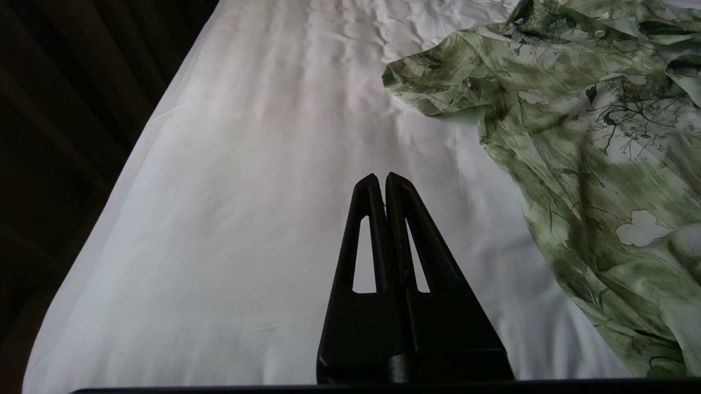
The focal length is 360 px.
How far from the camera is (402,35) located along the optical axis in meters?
0.627

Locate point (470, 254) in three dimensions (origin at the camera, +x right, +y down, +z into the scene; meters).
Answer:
(0.108, 0.046, 0.323)

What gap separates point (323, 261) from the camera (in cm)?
32.3

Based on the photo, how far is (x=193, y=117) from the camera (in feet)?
1.476

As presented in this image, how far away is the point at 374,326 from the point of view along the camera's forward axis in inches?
3.03

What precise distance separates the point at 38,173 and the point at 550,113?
1.227 metres

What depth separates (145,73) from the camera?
56.11 inches

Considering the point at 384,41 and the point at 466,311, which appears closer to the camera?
the point at 466,311

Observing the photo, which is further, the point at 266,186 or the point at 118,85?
the point at 118,85

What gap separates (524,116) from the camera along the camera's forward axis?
1.395 feet

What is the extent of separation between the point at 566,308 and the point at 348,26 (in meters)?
0.573

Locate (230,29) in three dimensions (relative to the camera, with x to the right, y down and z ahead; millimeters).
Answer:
(-215, -312, 635)

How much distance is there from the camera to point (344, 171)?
0.397m

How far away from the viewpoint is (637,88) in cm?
43.6

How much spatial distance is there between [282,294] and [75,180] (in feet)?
3.767

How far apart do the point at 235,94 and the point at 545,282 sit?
1.416 ft

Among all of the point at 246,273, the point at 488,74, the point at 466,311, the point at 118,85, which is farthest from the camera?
the point at 118,85

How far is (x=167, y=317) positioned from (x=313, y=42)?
1.625ft

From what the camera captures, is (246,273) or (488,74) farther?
(488,74)

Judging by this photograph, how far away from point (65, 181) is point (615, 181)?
1334 mm

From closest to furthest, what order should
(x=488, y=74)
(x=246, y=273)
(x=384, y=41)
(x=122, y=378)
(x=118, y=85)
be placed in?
(x=122, y=378) < (x=246, y=273) < (x=488, y=74) < (x=384, y=41) < (x=118, y=85)

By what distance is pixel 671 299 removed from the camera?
25.8cm

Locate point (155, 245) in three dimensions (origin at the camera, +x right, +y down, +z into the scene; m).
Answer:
(-0.177, 0.038, 0.322)
